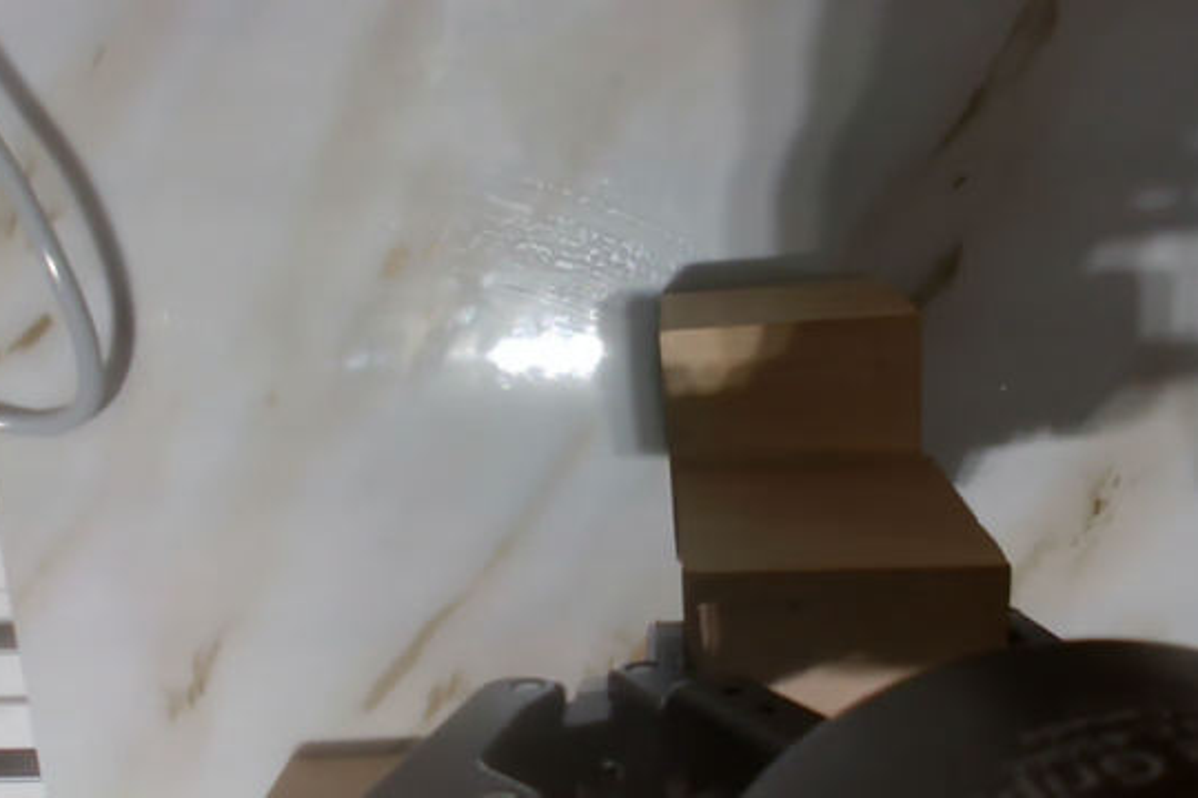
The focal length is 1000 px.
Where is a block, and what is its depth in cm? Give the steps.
Pixel: (788, 357)
Edge pixels: (663, 373), (920, 365)
Span in the image = sqrt((920 - 663)^2 + (373 - 365)^2) = 257 px
Actual span: about 5.9 cm
Distance from the camera = focal length * actual span / span in the image = 1000 * 5.9 / 257 = 23.0 cm
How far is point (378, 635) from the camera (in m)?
0.312
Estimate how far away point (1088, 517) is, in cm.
30.2
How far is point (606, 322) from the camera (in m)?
0.289
